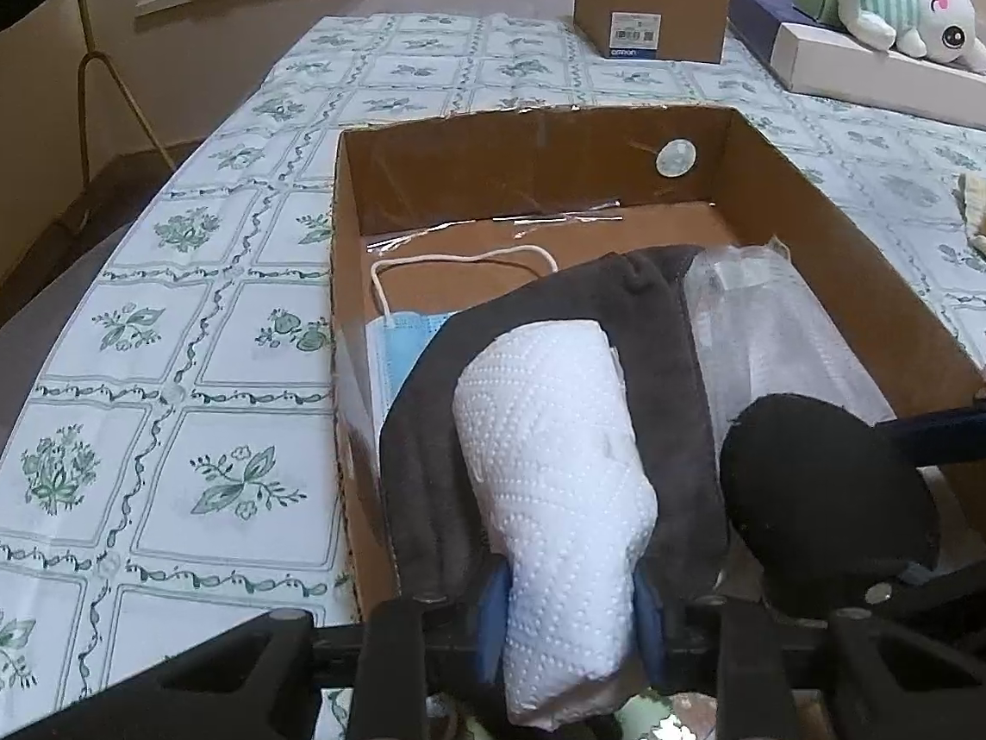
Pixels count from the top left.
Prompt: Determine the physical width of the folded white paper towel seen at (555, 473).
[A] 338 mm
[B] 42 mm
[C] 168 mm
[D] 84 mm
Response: B

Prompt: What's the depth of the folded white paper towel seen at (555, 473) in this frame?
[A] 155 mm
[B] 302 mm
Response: A

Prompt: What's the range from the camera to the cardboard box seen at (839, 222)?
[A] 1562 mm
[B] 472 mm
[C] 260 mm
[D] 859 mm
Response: C

